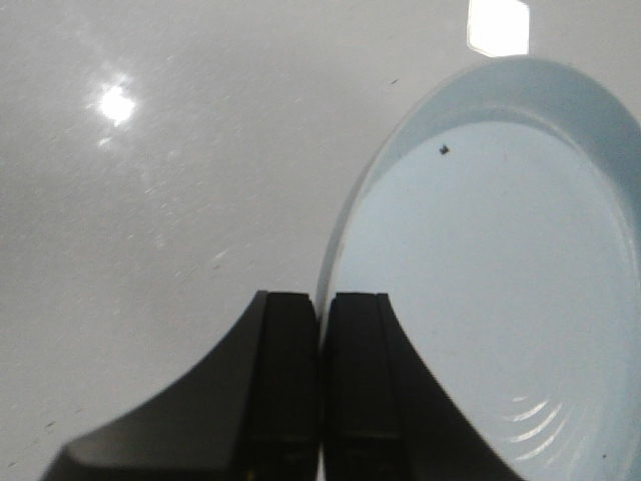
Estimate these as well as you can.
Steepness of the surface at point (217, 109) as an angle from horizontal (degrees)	0
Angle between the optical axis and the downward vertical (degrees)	26
